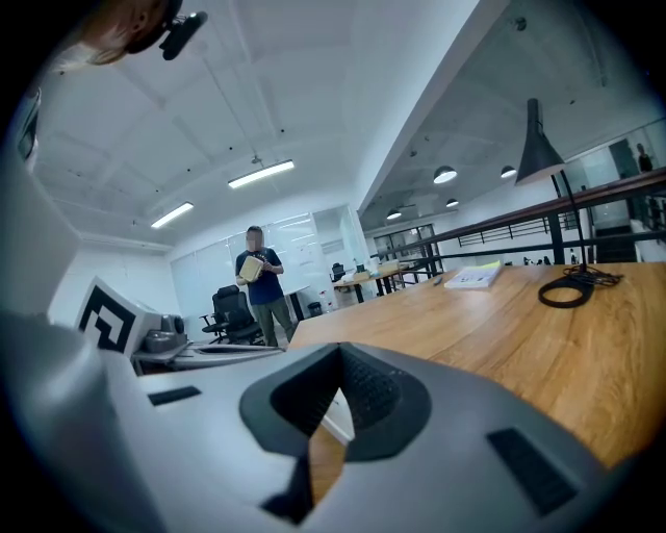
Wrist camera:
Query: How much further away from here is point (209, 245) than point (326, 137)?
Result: 2.9 ft
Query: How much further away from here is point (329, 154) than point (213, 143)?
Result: 3.7 ft
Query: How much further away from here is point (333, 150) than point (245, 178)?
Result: 2.5 ft
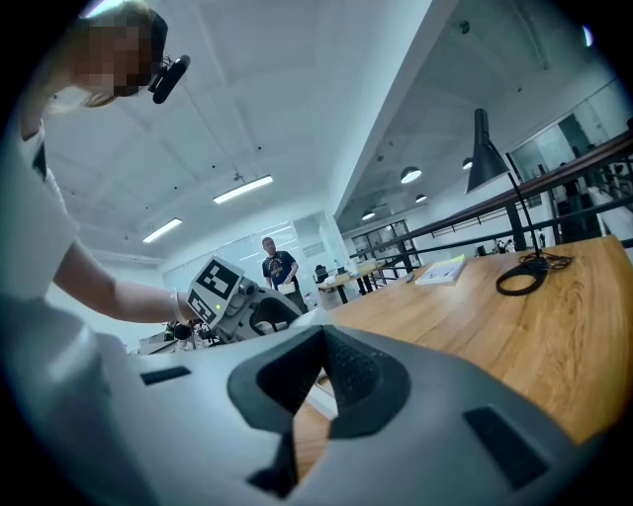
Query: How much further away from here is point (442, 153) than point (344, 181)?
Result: 4.7 ft
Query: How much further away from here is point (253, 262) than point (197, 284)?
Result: 11.2 ft
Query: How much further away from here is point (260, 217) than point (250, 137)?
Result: 4.6 ft
